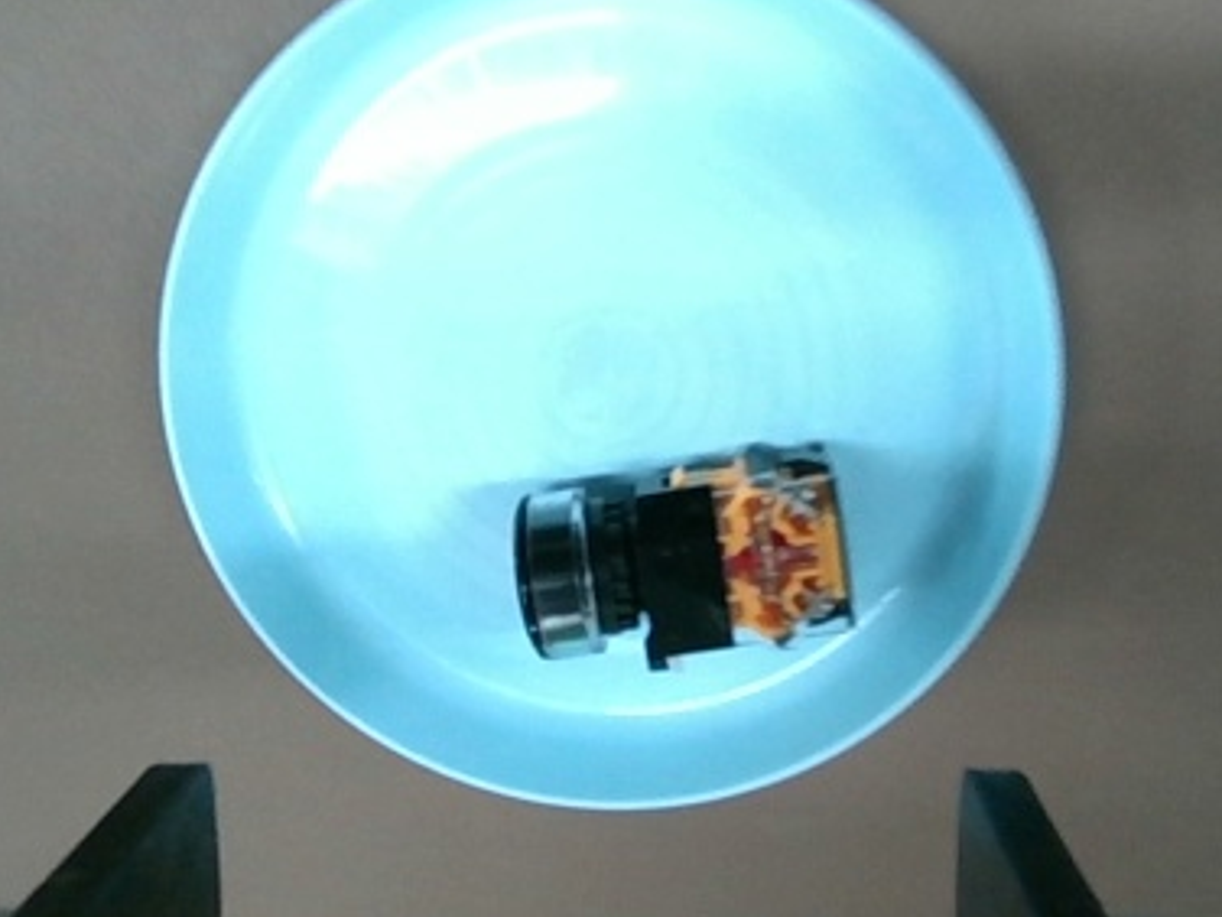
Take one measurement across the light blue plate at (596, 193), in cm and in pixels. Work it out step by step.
True size: about 18.4 cm
Opposite edges: (182, 220), (1039, 506)
Size in the image = sqrt((1039 - 182)^2 + (506 - 220)^2) = 903 px
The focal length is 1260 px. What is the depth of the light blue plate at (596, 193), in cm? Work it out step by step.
Depth = focal length * true size / size in the image = 1260 * 18.4 / 903 = 25.7 cm
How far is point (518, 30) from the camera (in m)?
0.255
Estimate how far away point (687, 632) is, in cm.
25.3
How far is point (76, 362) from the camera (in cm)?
28.3
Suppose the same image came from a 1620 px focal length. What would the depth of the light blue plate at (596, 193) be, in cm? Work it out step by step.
Depth = focal length * true size / size in the image = 1620 * 18.4 / 903 = 33.0 cm
